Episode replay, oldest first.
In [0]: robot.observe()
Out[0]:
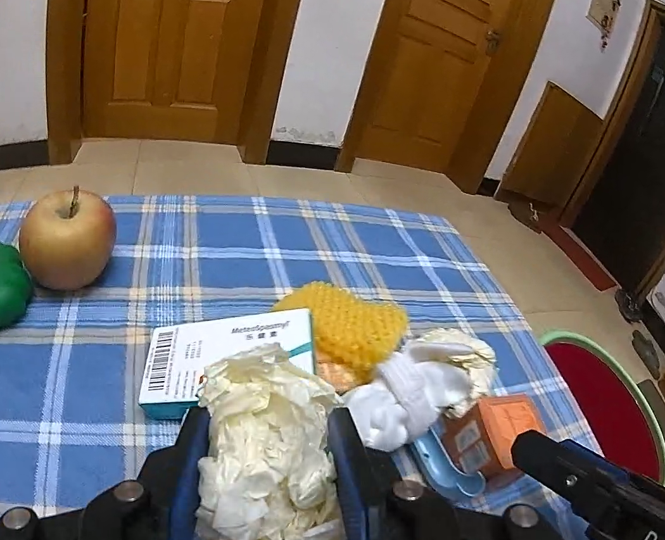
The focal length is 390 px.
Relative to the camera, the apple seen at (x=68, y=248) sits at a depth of 19.6 cm.
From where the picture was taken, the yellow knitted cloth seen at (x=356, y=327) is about 22.9 cm away.
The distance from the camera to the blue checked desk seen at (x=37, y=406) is 15.4 cm.
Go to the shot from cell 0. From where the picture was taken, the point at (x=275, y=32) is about 136.7 cm away.
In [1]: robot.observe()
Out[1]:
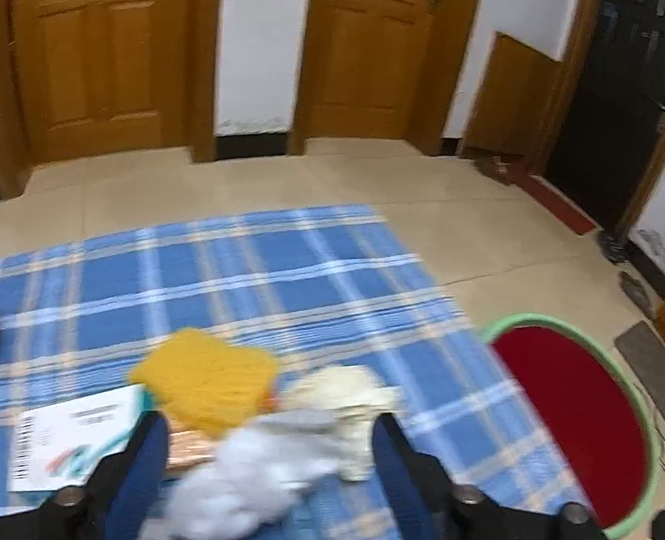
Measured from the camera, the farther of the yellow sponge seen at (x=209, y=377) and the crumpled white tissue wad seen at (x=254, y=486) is the yellow sponge.
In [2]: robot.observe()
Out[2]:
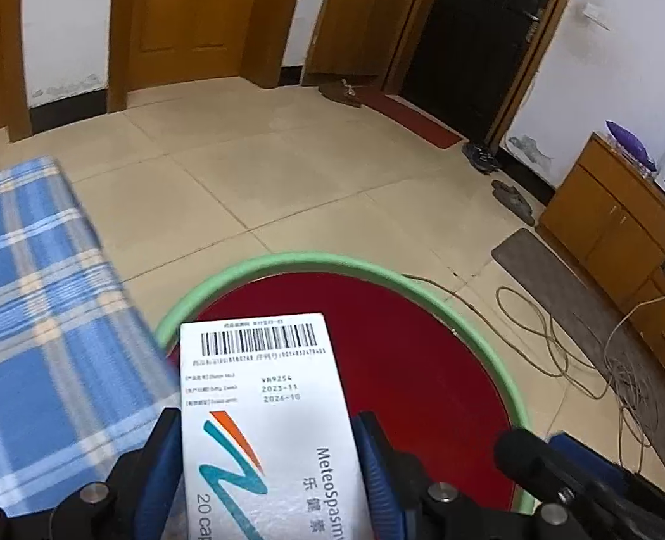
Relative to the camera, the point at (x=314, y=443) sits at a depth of 9.9 cm.
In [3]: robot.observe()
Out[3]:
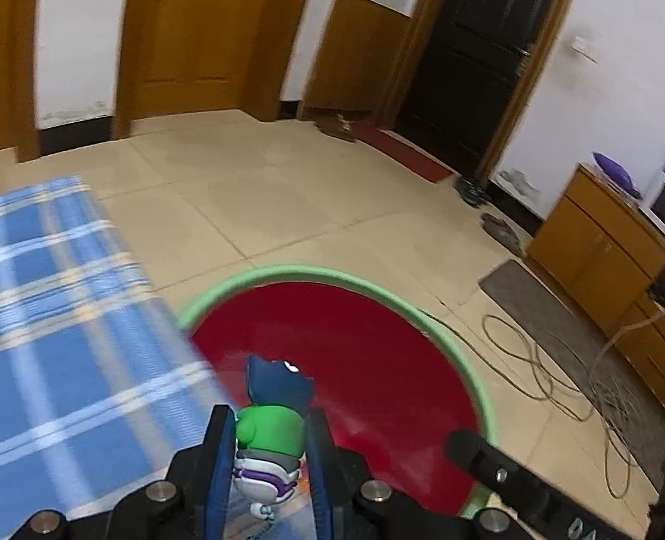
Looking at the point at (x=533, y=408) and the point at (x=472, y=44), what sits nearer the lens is the point at (x=533, y=408).
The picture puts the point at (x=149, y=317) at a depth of 21.5 cm.
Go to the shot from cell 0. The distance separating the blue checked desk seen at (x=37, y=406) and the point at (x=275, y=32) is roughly 160.3 cm.
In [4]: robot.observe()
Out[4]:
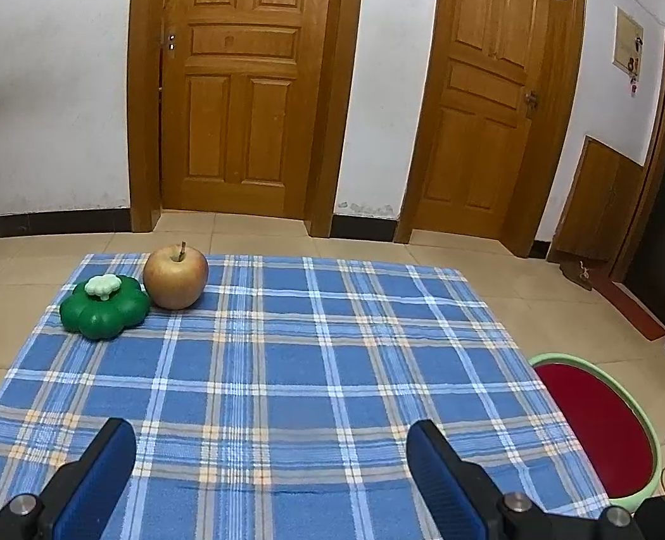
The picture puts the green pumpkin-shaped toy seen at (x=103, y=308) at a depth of 32.6 cm.
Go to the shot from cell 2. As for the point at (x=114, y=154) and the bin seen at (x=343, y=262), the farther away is the point at (x=114, y=154).
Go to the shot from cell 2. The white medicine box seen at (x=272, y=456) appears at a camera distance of 9.4 cm.
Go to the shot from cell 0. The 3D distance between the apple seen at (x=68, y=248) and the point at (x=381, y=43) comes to 173.0 cm.
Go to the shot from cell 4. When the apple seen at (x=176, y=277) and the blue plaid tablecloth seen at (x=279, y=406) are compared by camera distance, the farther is the apple.
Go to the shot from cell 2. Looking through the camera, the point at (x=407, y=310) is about 28.6 cm away.
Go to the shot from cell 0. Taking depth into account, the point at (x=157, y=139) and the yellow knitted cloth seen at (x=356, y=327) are 184.4 cm apart.
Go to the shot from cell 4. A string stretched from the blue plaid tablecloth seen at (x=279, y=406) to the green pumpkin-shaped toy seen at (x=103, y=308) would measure 19.5 cm.
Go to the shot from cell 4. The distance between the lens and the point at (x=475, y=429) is 31.0 cm.
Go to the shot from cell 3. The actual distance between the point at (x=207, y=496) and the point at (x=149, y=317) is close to 17.3 cm.
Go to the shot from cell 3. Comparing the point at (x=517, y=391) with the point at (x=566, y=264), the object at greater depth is the point at (x=566, y=264).
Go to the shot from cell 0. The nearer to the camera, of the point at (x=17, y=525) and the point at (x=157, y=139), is the point at (x=17, y=525).
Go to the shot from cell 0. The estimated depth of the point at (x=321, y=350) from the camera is 21.9 cm.
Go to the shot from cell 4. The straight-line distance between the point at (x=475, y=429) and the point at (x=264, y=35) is 189.5 cm.
